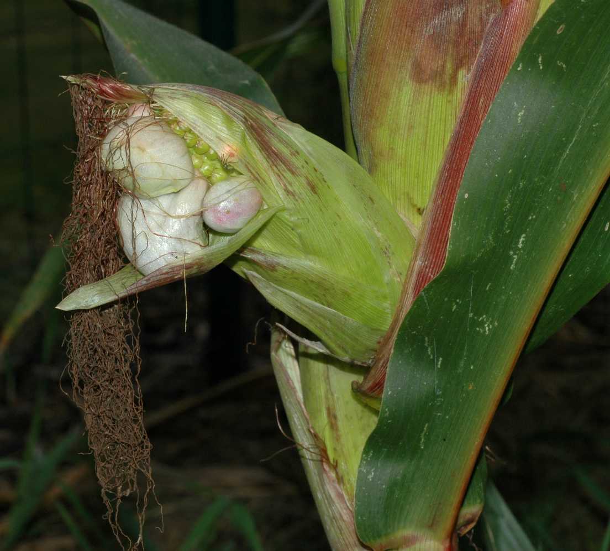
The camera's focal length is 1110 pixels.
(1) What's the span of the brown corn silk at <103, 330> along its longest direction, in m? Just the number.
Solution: 0.203
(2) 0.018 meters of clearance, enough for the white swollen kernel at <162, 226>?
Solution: Nope.
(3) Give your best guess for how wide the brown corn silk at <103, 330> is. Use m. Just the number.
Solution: 0.029
